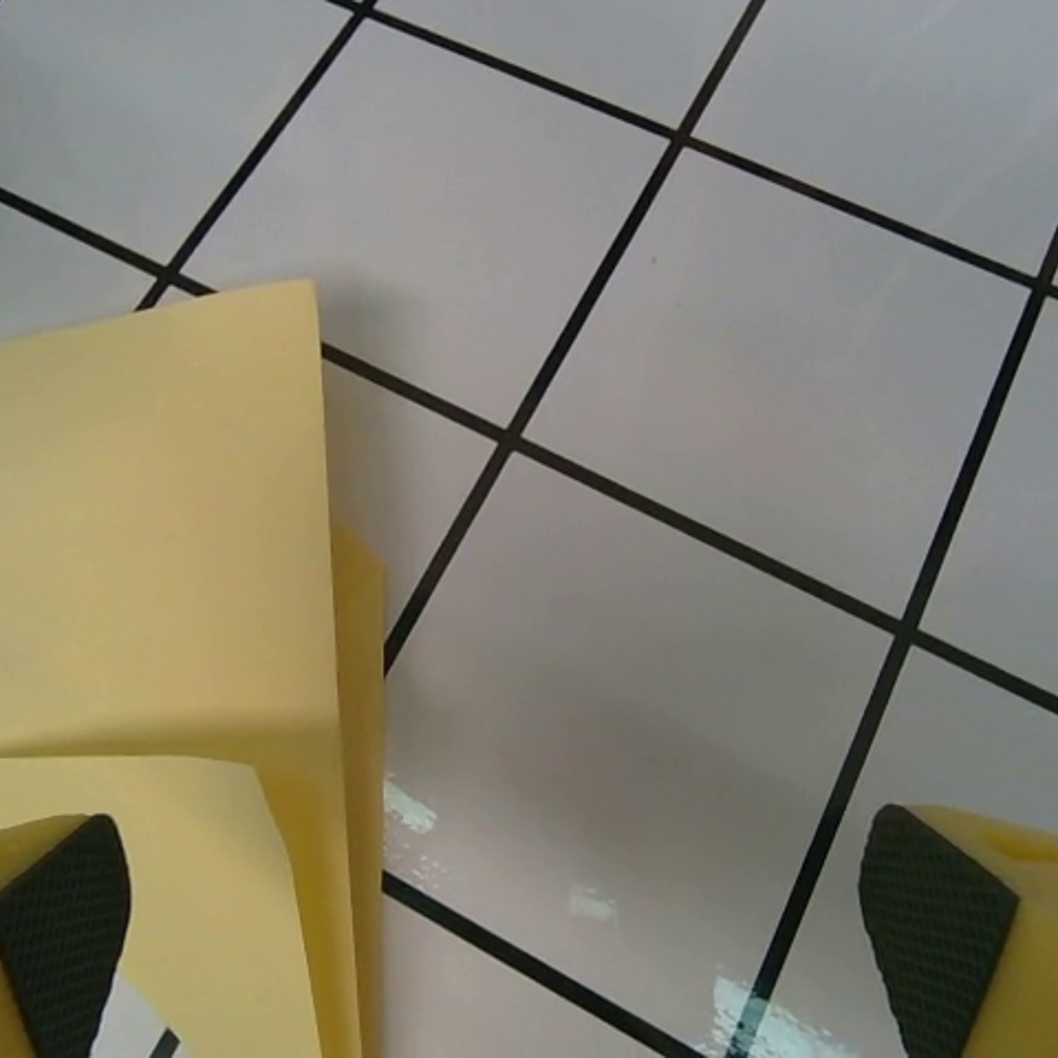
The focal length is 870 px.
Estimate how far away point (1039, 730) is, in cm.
18.6
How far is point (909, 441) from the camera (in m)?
0.207
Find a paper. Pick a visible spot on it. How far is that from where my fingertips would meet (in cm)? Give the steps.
Where the fingertips would meet: pixel (494, 859), depth ≈ 9.3 cm
Paper: pixel (135, 530), depth ≈ 19.4 cm
Forward = object depth − fingertip depth = 19.4 − 9.3 = 10.1 cm
Right of the fingertips ≈ -7.8 cm
Down from the fingertips ≈ -3.6 cm
Total distance = √(forward² + right² + down²) = √(10.1² + (-7.8)² + (-3.6)²) = 13.3 cm
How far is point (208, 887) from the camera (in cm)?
17.7
